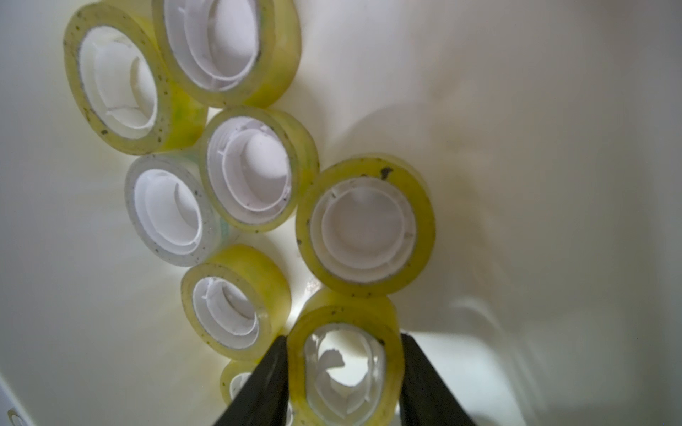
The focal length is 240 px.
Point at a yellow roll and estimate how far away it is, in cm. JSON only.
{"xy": [249, 281], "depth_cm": 10.1}
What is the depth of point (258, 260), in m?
0.110
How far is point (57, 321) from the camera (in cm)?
9.0
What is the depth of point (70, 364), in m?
0.091
